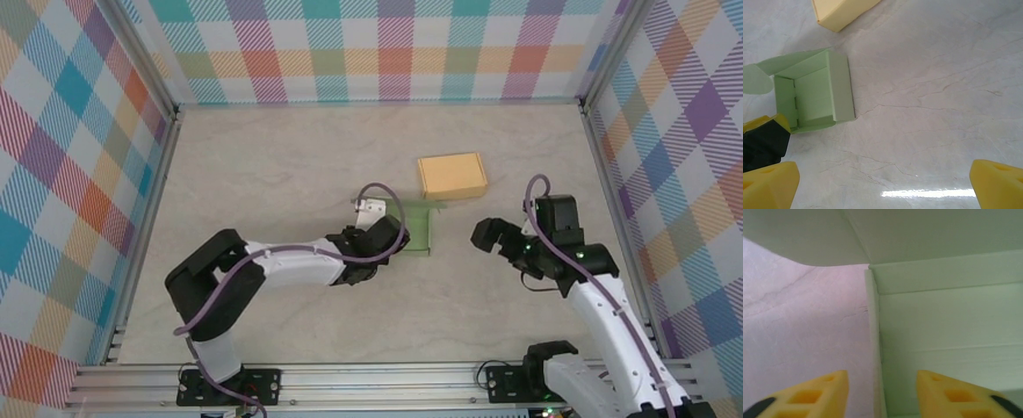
I need to center on the yellow box seen at (839, 13). Shift left or right?
A) left B) right

A

Could you tell me how far to the left or right the green box seen at (813, 94) is from the fingers?
A) right: 12.9 centimetres B) left: 12.9 centimetres

B

Compute the distance along the gripper's forward axis from the finger tips to the green box seen at (813, 94).
A) 15.1 centimetres B) 22.8 centimetres C) 51.7 centimetres D) 34.3 centimetres

B

Does the hand have to go higher or lower in its camera image to point at the yellow box seen at (839, 13)?
A) down B) up

B

